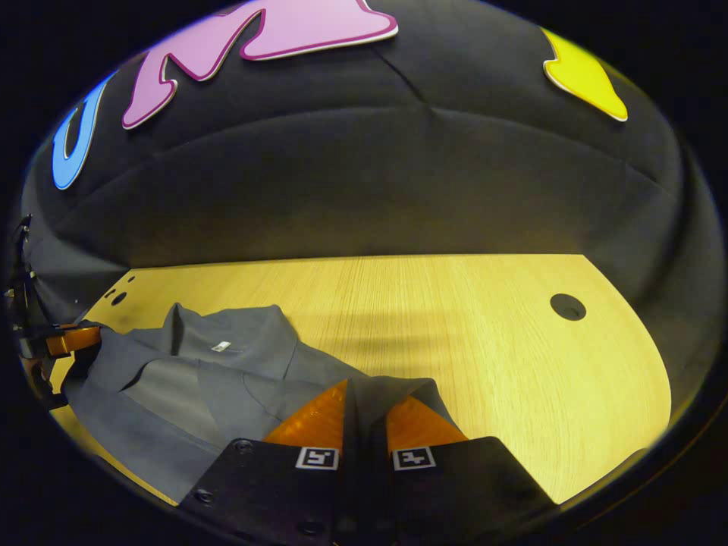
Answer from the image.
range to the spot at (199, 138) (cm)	19.1
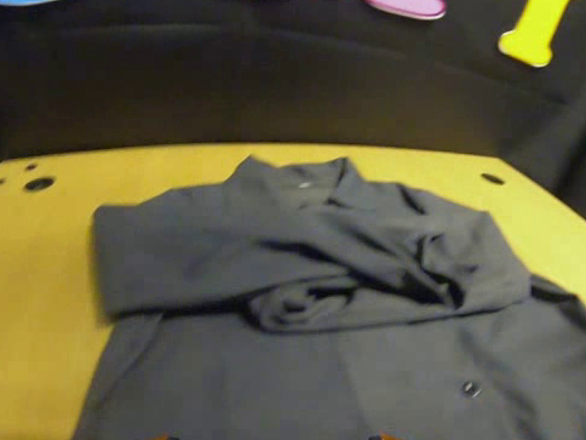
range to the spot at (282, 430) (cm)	22.2
